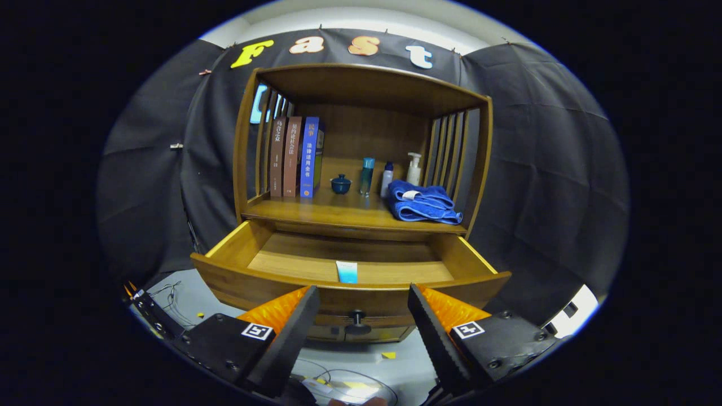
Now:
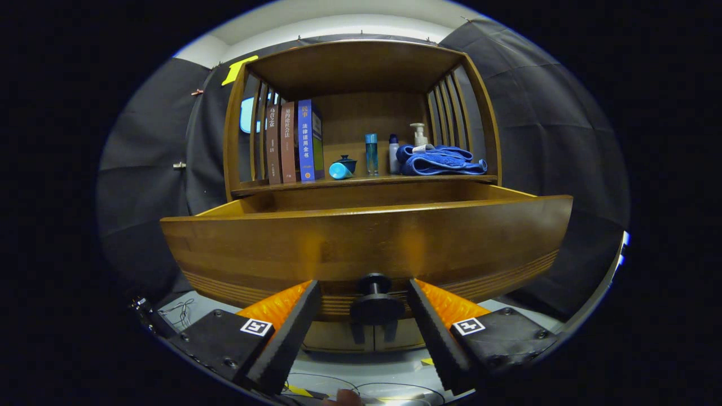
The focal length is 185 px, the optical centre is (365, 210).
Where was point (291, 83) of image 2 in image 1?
[301, 93]
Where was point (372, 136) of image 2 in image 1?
[370, 161]
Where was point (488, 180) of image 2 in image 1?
[458, 233]
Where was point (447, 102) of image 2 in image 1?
[449, 139]
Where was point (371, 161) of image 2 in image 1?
[365, 182]
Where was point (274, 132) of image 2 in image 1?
[280, 147]
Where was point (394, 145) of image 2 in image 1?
[388, 173]
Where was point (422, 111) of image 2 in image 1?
[424, 136]
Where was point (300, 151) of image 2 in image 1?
[302, 169]
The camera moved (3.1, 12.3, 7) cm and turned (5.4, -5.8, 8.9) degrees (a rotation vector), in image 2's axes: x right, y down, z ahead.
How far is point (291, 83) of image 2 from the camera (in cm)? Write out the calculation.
Match in image 1: (301, 93)
Lens distortion: too large to triangulate
Depth by eye ≈ 40.9 cm
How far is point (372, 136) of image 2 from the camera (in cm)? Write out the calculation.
Match in image 1: (370, 161)
Lens distortion: too large to triangulate
Depth by eye ≈ 50.3 cm
